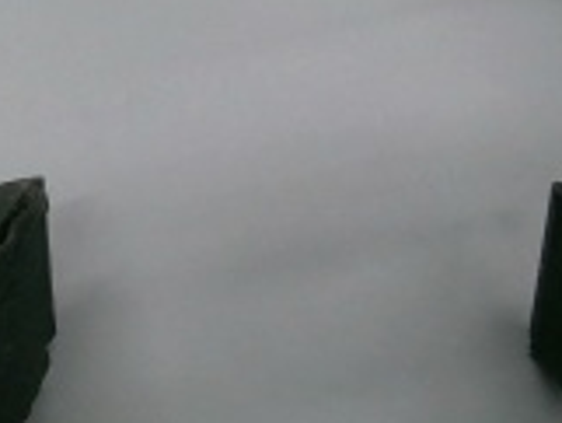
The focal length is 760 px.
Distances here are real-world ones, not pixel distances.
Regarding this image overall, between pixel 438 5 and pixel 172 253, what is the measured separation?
0.068 meters

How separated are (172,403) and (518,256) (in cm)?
5.6

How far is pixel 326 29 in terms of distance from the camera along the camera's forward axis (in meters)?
0.136

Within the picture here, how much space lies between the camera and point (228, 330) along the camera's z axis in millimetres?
109

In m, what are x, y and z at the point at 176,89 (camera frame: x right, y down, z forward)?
(-0.018, -0.021, 0.128)

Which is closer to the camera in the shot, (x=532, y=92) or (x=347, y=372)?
(x=347, y=372)

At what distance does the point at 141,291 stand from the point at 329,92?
47mm

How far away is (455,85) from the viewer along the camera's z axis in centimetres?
13.2

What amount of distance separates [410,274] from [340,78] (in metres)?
0.037

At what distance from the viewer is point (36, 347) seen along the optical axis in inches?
3.43

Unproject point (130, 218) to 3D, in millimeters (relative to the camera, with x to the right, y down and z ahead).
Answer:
(-23, 1, 116)

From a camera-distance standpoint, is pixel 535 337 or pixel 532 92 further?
pixel 532 92

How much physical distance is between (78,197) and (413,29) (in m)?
0.066

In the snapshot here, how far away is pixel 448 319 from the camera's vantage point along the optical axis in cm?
11.2

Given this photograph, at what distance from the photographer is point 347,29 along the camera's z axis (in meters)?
0.136

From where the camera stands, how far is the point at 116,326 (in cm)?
10.8

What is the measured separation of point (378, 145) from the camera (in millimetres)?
125

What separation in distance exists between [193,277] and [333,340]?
0.073 feet

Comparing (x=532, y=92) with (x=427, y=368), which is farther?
(x=532, y=92)

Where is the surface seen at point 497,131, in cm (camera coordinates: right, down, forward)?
(3.5, -1.3, 12.8)

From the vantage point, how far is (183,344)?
0.352 feet
